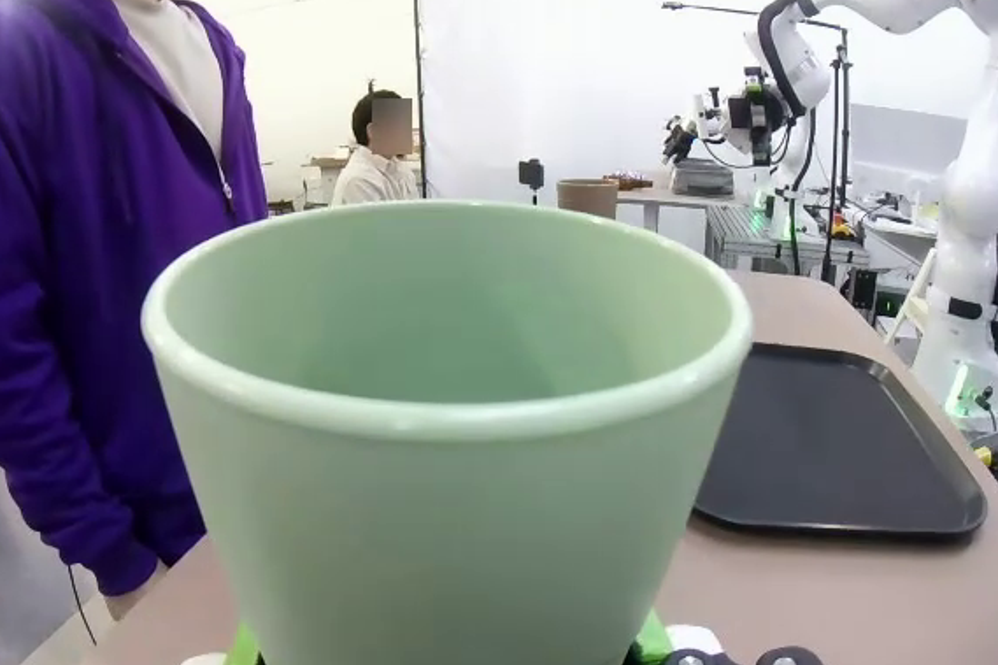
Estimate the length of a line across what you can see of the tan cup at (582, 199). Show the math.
Real span ≈ 7.9 cm
Endpoints: (558, 199), (616, 199)
Apparent span = 616 − 558 = 58 px
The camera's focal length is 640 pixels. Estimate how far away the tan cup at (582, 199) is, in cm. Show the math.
Depth = focal length × real span / apparent span = 640 × 7.9 / 58 = 87.2 cm
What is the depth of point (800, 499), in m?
0.40
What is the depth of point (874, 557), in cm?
34.2
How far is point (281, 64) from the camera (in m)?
3.95
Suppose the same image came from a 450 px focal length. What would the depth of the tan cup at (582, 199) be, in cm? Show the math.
Depth = focal length × real span / apparent span = 450 × 7.9 / 58 = 61.3 cm
